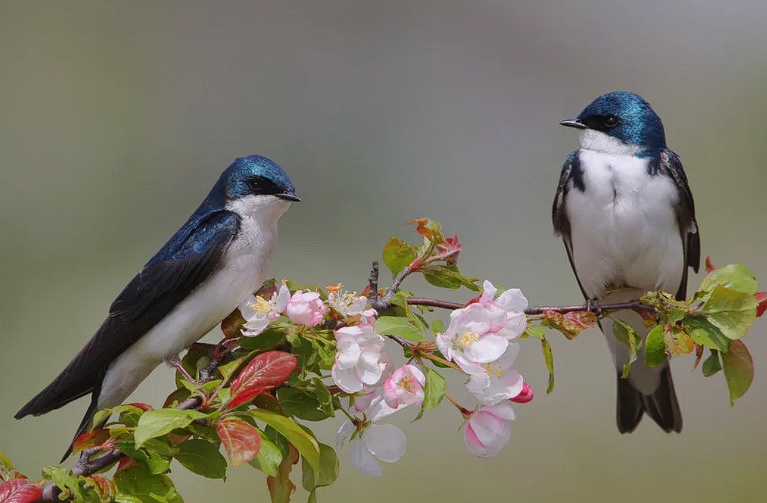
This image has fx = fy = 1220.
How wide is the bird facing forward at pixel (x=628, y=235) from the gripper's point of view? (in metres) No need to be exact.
0.05 metres
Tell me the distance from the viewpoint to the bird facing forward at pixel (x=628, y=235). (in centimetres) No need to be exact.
45 centimetres
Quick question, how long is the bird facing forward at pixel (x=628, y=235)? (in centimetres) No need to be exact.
13 centimetres
